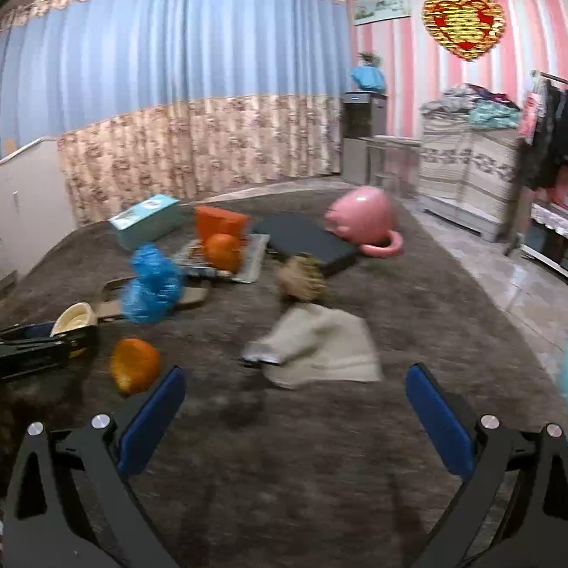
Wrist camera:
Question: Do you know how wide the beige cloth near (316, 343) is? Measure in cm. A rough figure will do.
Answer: Somewhere near 9 cm.

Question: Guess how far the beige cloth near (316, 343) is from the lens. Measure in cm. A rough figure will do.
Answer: Roughly 19 cm.

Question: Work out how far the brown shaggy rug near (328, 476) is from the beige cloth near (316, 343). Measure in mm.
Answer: I'd say 96 mm.

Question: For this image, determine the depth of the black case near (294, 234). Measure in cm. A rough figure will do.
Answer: Depth: 35 cm.

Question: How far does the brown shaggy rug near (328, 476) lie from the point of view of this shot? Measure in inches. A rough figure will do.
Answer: Approximately 5 in.

